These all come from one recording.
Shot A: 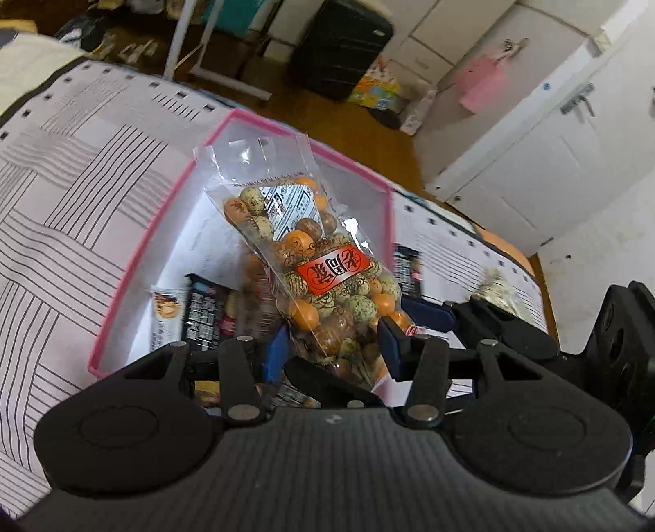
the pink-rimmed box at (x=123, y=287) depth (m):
0.16
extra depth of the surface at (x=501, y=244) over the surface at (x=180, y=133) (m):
0.32
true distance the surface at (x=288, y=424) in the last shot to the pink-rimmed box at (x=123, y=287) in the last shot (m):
0.16
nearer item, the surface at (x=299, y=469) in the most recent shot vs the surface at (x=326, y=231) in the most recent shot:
surface at (x=299, y=469) in the most recent shot
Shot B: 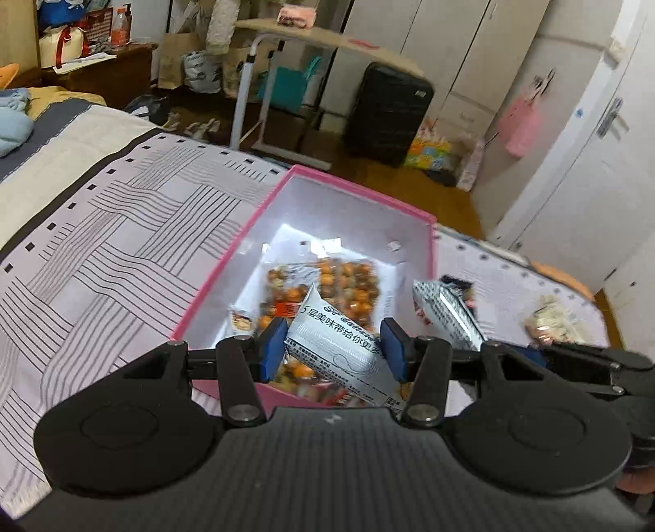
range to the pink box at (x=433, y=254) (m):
0.34
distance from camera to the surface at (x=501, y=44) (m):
1.20
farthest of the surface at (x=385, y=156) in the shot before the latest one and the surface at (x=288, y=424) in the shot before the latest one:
surface at (x=385, y=156) in the shot before the latest one
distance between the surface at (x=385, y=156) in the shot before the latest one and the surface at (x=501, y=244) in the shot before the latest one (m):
0.91
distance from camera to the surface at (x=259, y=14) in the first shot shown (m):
1.09
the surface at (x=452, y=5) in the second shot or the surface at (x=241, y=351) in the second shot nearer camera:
surface at (x=241, y=351) in the second shot
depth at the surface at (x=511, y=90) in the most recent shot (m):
1.39
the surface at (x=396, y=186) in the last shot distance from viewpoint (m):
1.50
